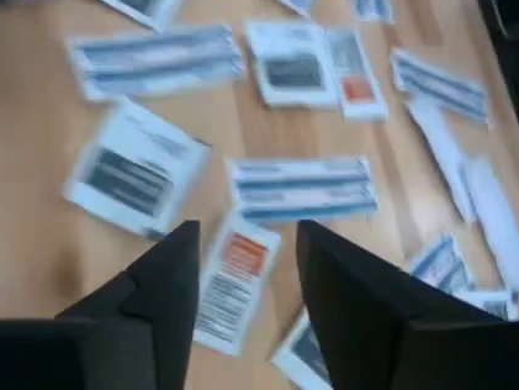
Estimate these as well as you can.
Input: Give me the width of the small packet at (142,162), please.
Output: Around 5.0 cm
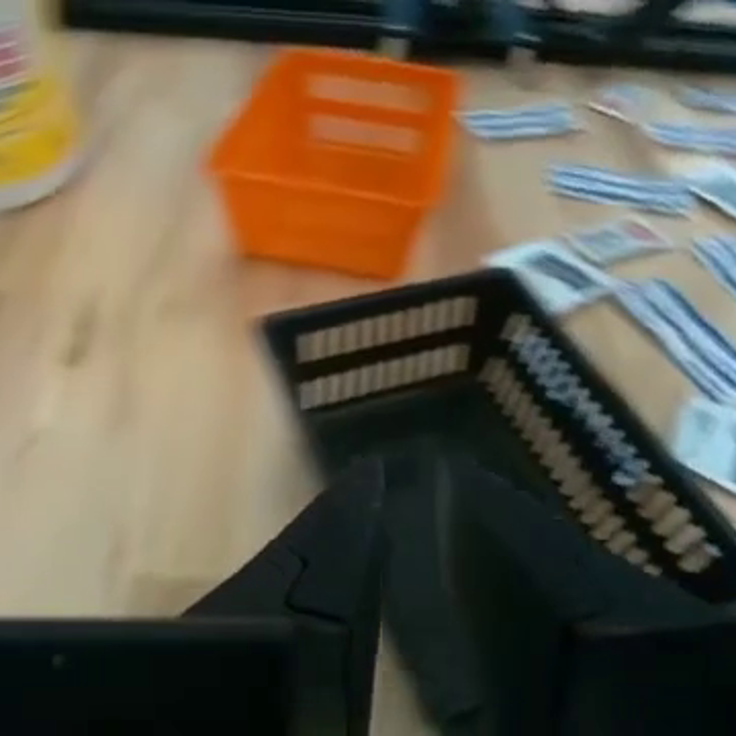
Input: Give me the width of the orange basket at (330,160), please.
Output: Around 11.5 cm
